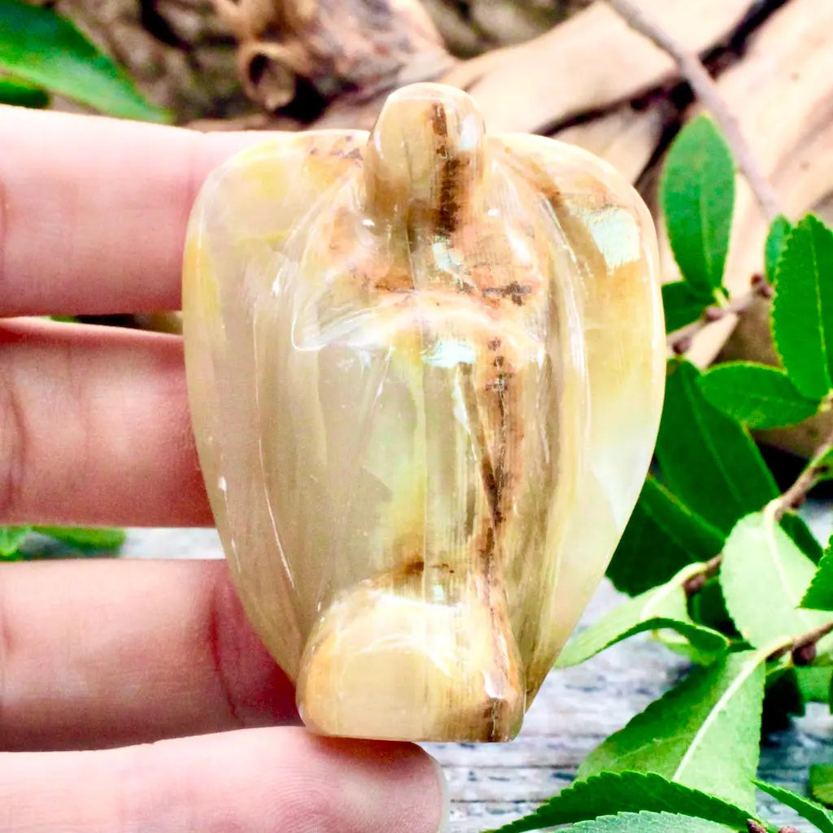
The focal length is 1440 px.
Of the calcite angel figurine and the surface at (88, 77), the camera is closer to the calcite angel figurine.
For the surface at (558, 372) versus the surface at (28, 643), the deeper object is the surface at (28, 643).
From where the picture was taken, the green leaf at (696, 732) is about five inches away.
The range from the camera to the surface at (428, 429) is four inches.
The straight-line distance between the surface at (28, 643) and the calcite angel figurine at (418, 404) is two inches.
Between the surface at (88, 77) and the green leaf at (696, 732), the distance is four inches.
